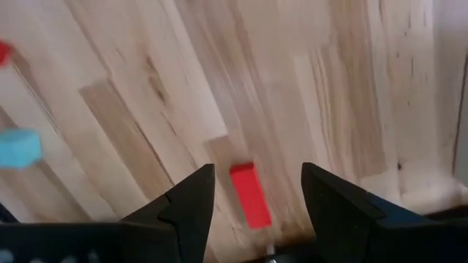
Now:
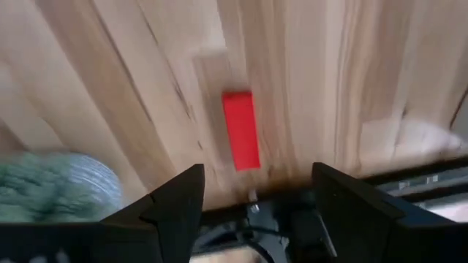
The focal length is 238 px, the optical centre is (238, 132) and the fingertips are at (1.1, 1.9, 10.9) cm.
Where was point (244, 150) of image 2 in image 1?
[255, 210]
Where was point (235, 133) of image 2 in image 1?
[244, 197]
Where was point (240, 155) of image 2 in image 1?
[252, 214]
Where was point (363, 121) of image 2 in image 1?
[361, 176]
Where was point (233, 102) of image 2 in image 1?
[239, 173]
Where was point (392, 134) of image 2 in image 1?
[394, 185]
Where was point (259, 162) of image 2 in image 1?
[270, 219]
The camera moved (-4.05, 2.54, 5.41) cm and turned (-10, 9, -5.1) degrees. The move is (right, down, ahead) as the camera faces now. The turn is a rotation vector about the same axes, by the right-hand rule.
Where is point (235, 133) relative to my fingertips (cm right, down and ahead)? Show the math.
Same point in image 1: (244, 197)
Lens distortion: small
With the camera's turn undone = (244, 197) rotated by (10, -9, 5.1) degrees = (203, 153)
Shift in x = 203 − 235 = -32 px
Pixels from centre = 203 − 238 = -35 px
Depth = (focal length × move right − pixels from centre × move ahead) / shift = (238 × (-4.05) − (-35) × 5.41) / (-32) = (-963.9 − (-189.35)) / (-32) = -774.55 / (-32) = 24.2 cm
Right of the camera = (x − centre x) × depth / focal length = (235 − 238) × 24.2 / 238 = -0.3 cm
Down from the camera = (y − centre y) × depth / focal length = (133 − 132) × 24.2 / 238 = 0.1 cm
Offset = (right, down, depth) − fingertips = (-0.3, 0.1, 24.2) − (1.1, 1.9, 10.9) = (-1.4, -1.8, 13.3) cm
Would closing now pinch that exact spot? no
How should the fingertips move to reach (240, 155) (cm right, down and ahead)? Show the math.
Same point in image 1: (252, 214)
Lens distortion: small
With the camera's turn undone = (252, 214) rotated by (10, -9, 5.1) degrees = (209, 169)
Shift in x = 209 − 240 = -31 px
Pixels from centre = 209 − 238 = -29 px
Depth = (focal length × move right − pixels from centre × move ahead) / shift = (238 × (-4.05) − (-29) × 5.41) / (-31) = (-963.9 − (-156.89)) / (-31) = -807.01 / (-31) = 26.0 cm
Right of the camera = (x − centre x) × depth / focal length = (240 − 238) × 26.0 / 238 = 0.2 cm
Down from the camera = (y − centre y) × depth / focal length = (155 − 132) × 26.0 / 238 = 2.5 cm
Offset = (right, down, depth) − fingertips = (0.2, 2.5, 26.0) − (1.1, 1.9, 10.9) = (-0.9, 0.6, 15.1) cm
Would closing now pinch that exact spot? no
